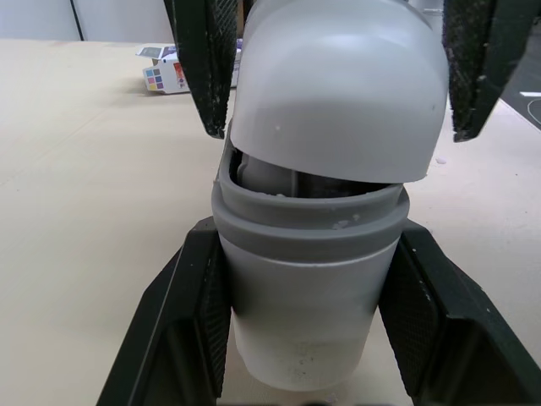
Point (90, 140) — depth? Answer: ~268 millimeters
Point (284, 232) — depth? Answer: ~61 millimeters
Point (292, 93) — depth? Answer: ~57 millimeters
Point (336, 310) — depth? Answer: ~72 millimeters
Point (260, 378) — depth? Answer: ~92 millimeters
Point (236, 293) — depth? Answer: ~78 millimeters
